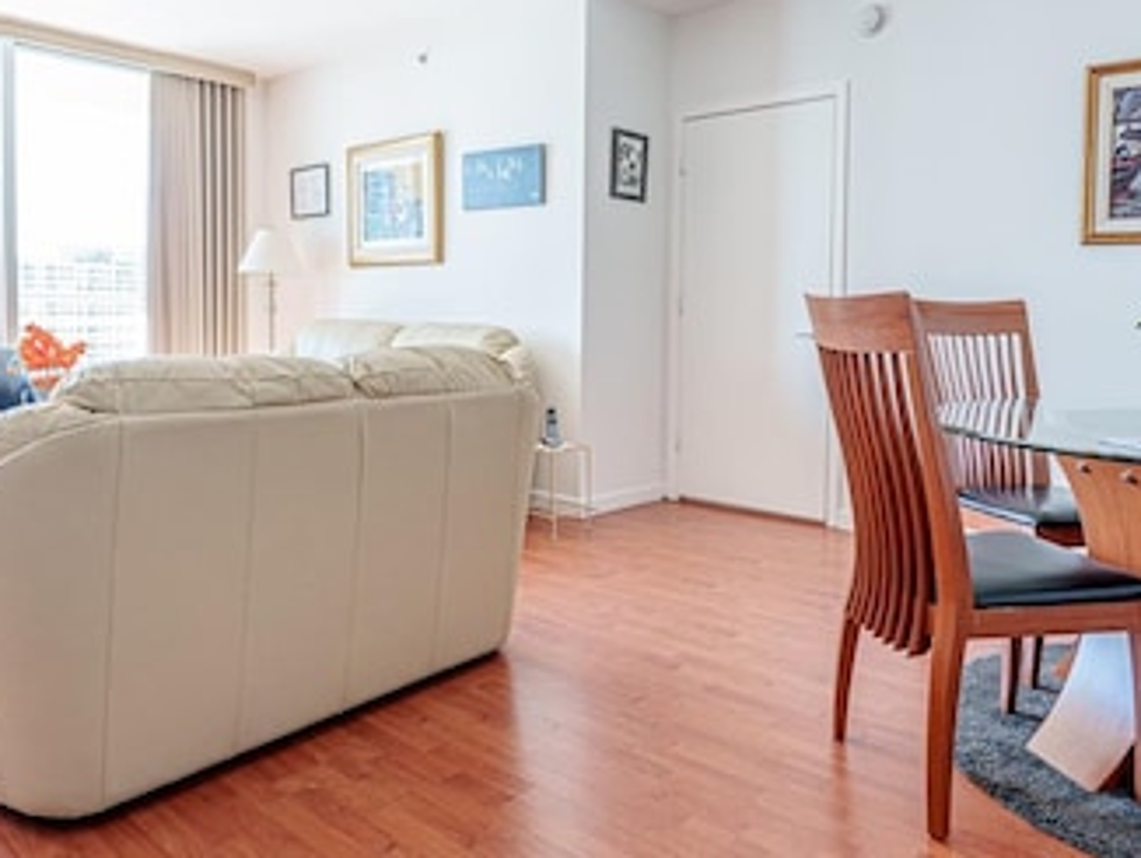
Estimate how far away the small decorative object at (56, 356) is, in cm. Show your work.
Endpoints: (39, 323), (39, 399)
Actual size ≈ 29.0 cm
Apparent size = 399 - 323 = 76 px
Focal length ≈ 920 px
Depth = focal length × actual size / apparent size = 920 × 29.0 / 76 = 351.1 cm
